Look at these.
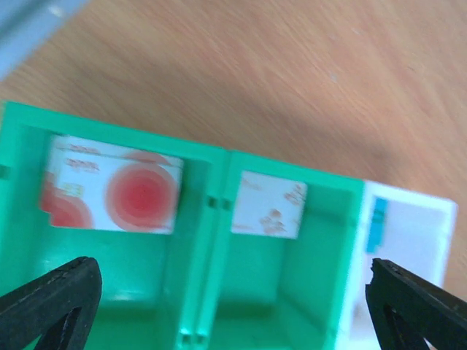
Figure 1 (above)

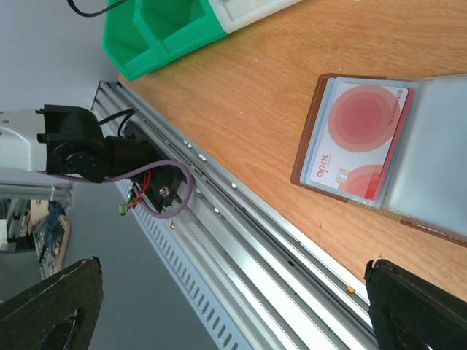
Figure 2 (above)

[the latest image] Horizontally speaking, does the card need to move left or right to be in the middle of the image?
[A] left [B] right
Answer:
A
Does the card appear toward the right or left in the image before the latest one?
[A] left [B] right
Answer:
A
